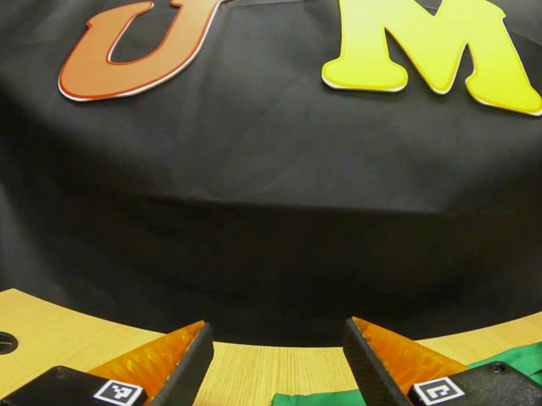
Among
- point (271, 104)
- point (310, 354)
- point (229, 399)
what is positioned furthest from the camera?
point (271, 104)

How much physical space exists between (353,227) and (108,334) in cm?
34.1

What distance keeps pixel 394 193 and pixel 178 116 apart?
10.77 inches

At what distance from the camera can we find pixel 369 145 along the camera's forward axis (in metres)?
0.265

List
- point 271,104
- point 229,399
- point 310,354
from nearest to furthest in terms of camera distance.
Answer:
point 229,399, point 310,354, point 271,104

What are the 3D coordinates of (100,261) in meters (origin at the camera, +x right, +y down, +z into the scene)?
(-0.252, 0.094, 0.305)

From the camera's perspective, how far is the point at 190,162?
0.279m

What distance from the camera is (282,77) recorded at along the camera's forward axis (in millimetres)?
278

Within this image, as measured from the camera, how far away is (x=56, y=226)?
0.993 feet

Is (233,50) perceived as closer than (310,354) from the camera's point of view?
No

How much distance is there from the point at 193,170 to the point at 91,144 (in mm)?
167

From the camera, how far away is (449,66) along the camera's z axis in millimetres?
247

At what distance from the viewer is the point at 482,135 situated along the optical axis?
244 millimetres

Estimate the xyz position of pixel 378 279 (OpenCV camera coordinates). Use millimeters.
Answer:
(132, 105, 278)

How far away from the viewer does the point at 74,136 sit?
27.9 centimetres

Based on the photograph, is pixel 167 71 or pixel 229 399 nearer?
pixel 229 399

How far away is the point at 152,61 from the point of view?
286mm

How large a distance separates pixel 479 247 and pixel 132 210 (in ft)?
1.542

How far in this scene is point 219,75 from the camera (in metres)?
0.282

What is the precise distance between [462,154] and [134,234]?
0.438m

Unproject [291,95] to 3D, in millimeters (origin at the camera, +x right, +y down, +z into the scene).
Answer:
(24, -145, 276)

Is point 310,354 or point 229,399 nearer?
point 229,399
